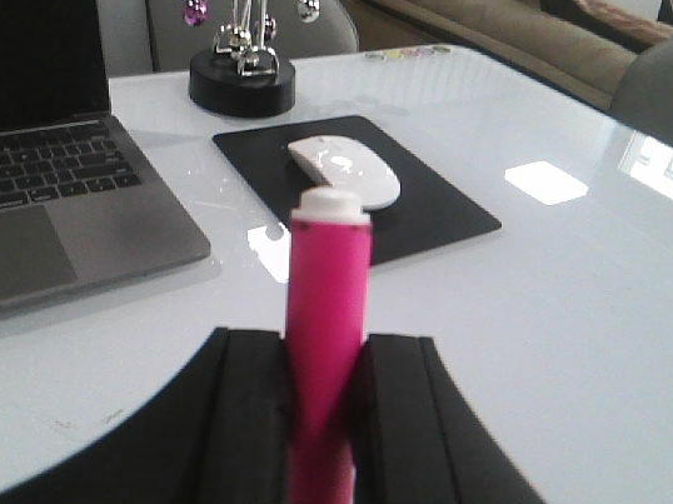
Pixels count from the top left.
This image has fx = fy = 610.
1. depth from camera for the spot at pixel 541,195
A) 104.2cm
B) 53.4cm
B) 53.4cm
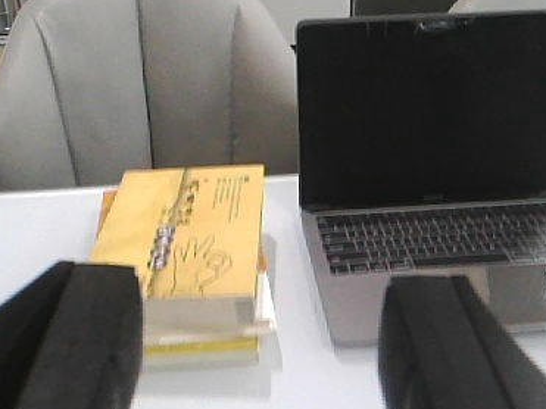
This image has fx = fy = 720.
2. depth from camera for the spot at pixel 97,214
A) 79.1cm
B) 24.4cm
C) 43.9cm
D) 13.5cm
A) 79.1cm
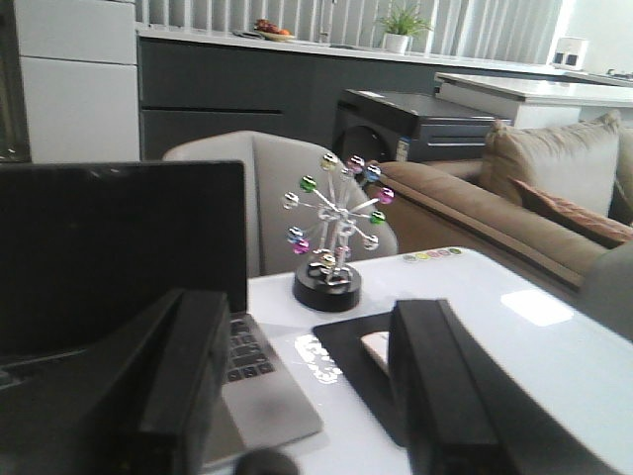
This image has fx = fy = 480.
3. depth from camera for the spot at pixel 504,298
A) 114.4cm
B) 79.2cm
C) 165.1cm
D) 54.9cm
B) 79.2cm
